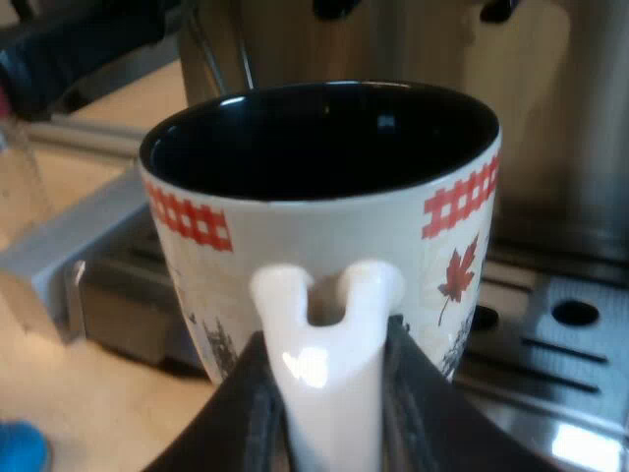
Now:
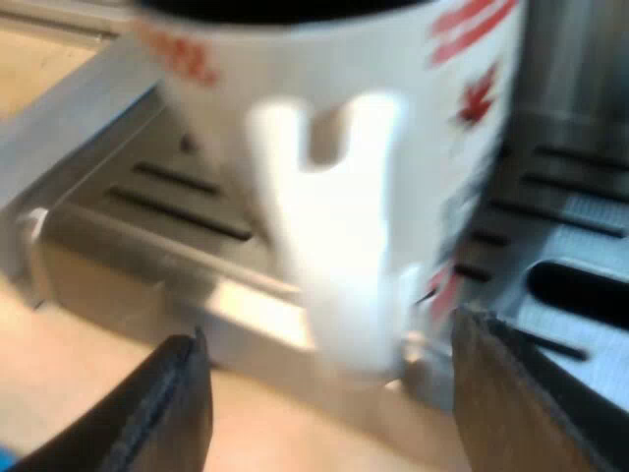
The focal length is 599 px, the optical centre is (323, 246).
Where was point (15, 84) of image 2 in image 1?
[65, 193]
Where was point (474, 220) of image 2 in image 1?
hidden
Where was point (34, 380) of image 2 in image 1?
[64, 387]
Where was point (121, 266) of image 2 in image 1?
[133, 295]
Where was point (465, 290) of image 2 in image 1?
hidden
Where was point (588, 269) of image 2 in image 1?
hidden
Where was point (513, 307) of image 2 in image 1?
hidden
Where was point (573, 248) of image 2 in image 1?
hidden
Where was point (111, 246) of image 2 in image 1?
[128, 283]
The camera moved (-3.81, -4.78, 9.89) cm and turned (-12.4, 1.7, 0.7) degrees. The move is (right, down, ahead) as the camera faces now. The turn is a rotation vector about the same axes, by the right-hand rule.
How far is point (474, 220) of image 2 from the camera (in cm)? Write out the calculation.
Match in image 1: hidden, so can't triangulate
Estimated depth ≈ 20.0 cm
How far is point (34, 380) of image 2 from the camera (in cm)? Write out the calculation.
Match in image 1: (64, 387)
Lens distortion: small
Without the rotation = (64, 387) rotated by (12.4, -1.7, -0.7) degrees = (51, 259)
Shift in y = 259 - 380 = -121 px
Pixels from centre = 259 - 246 = 13 px
Depth = (focal length · move down - pixels from centre · move ahead) / shift = (599 · (-4.78) - 13 · 9.89) / (-121) = (-2863.22 - 128.57) / (-121) = -2991.79 / (-121) = 24.7 cm
